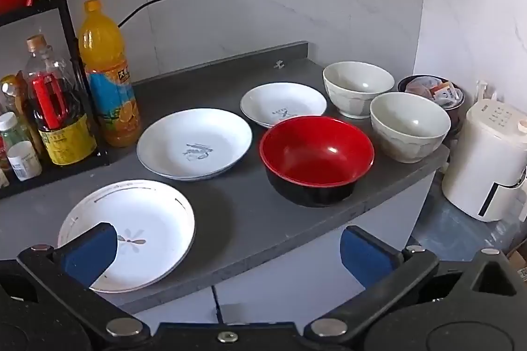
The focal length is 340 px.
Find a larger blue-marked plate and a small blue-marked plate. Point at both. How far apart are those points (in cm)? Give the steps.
Larger blue-marked plate: pixel (193, 143), depth ≈ 63.3 cm
Small blue-marked plate: pixel (283, 104), depth ≈ 71.6 cm
Gap across the image ≈ 19.7 cm
Depth gap = 71.6 - 63.3 = 8.3 cm
Total distance = sqrt(gap across the image^2 + depth gap^2) = sqrt(19.7^2 + 8.3^2) = 21.4 cm
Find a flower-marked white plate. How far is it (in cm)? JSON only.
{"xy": [142, 226], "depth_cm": 49.0}
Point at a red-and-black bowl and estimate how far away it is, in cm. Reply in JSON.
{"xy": [317, 152], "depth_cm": 55.0}
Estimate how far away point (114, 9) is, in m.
0.668
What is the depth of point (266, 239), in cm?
45.9
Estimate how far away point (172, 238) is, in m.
0.466
